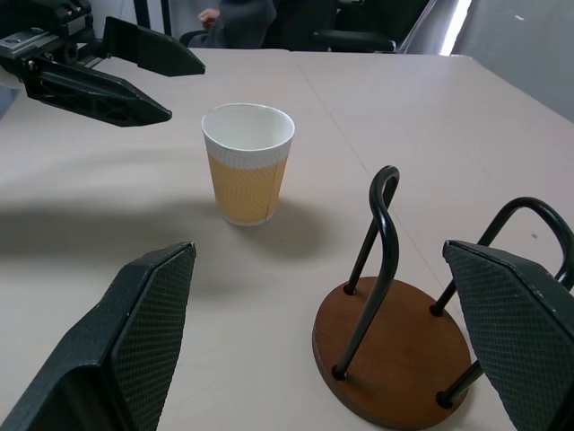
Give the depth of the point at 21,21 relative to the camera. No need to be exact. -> 8 inches
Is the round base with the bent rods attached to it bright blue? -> No, the round base is brown.
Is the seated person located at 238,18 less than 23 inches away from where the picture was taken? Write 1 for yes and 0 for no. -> 0
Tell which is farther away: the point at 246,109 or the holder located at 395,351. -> The point at 246,109
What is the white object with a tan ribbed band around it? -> It is a paper cup with a ribbed sleeve.
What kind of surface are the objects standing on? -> A pale, smooth tabletop
